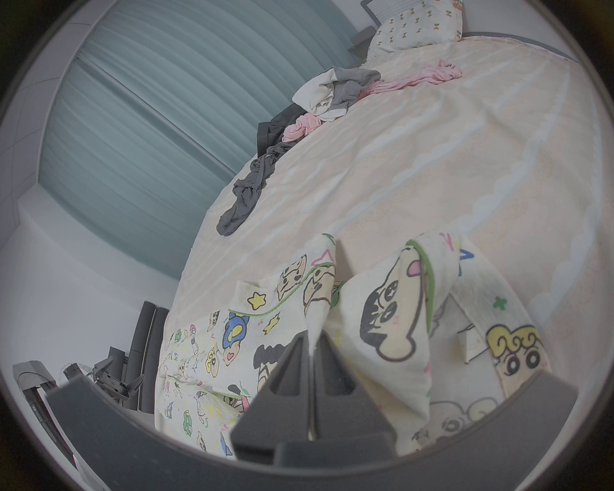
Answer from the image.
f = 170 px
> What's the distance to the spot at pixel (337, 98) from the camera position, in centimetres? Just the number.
35.3
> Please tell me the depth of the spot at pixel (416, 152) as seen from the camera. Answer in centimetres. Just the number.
14.3
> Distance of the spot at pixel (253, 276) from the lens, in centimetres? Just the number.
23.7
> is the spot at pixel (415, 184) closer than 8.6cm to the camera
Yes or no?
no
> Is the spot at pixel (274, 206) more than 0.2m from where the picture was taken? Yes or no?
yes
